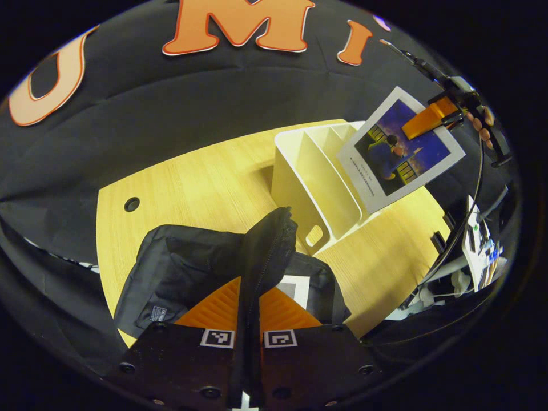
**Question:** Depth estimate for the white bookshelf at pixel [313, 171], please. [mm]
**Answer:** 414 mm

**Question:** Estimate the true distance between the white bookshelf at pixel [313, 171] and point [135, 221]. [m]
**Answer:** 0.49 m

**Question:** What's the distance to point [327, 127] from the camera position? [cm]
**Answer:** 40 cm

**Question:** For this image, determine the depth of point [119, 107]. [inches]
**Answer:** 10 in

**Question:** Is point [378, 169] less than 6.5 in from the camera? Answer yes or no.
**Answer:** No

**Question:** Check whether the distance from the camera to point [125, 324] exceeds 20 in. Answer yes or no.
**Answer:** No

